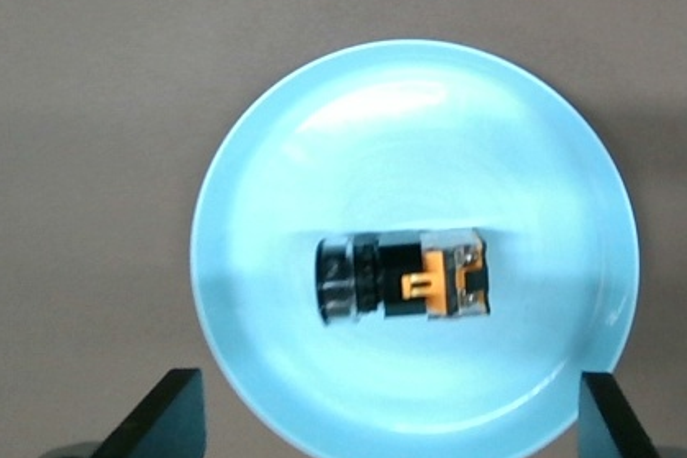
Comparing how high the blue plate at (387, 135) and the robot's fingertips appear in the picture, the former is higher.
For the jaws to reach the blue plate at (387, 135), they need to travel 0.8 cm to the left, 6.6 cm up and 11.0 cm forward.
